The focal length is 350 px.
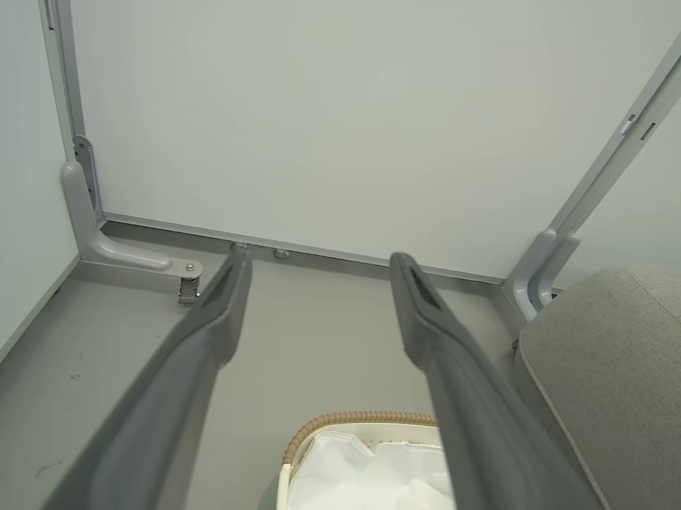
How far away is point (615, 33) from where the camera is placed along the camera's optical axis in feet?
1.941

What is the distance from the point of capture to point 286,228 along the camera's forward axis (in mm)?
759

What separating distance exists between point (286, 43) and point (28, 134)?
397 mm

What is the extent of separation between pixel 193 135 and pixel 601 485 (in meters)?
0.846

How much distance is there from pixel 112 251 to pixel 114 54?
33.4 centimetres

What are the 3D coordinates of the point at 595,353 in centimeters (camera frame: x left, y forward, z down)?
(-37.7, 51.8, 14.6)

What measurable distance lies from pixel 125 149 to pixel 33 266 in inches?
10.98

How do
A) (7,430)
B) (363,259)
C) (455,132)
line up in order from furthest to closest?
(363,259) > (455,132) > (7,430)

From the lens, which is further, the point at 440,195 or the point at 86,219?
the point at 440,195

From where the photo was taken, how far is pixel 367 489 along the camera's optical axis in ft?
1.431

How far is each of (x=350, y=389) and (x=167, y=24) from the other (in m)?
0.689

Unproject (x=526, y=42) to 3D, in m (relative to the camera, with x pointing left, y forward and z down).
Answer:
(-0.308, 0.589, -0.353)

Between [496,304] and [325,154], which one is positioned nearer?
[325,154]

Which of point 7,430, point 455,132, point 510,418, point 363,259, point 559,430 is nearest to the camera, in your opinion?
point 510,418

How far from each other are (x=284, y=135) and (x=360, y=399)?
50.8cm

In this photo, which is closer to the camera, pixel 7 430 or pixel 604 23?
pixel 7 430

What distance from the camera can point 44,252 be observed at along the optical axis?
480 millimetres

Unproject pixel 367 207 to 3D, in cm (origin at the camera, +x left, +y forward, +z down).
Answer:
(-5.8, 74.7, -10.1)

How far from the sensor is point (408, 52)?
0.581 metres

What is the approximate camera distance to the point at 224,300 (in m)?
0.091

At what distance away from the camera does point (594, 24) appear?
1.904ft

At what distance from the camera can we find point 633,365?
46.8 centimetres

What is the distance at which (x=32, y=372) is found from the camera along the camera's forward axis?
48.5cm
